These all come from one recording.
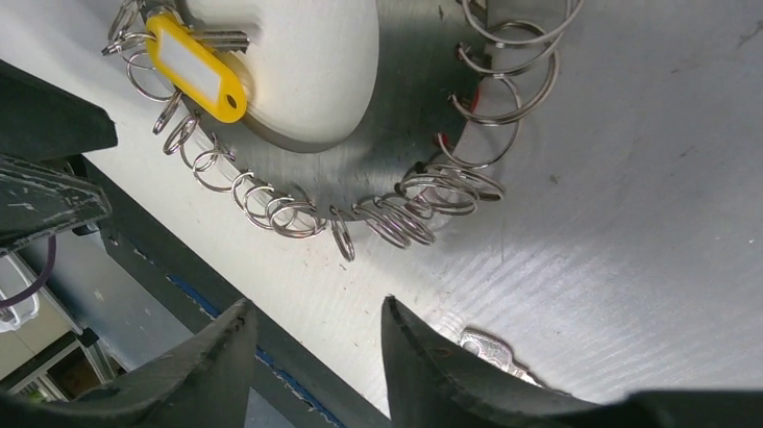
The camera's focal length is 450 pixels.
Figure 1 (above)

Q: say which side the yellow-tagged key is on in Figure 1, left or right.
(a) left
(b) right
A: a
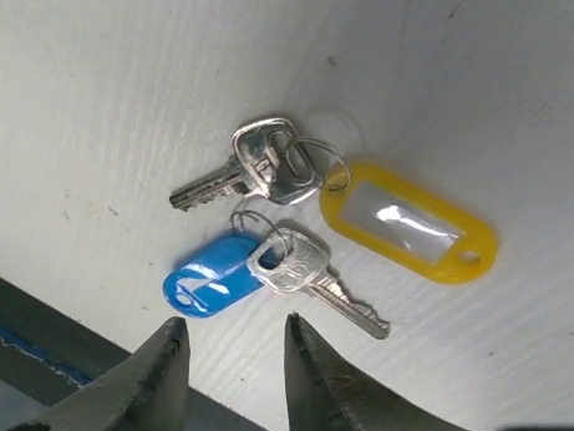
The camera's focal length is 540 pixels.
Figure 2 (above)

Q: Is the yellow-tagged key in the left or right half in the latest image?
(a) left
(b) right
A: b
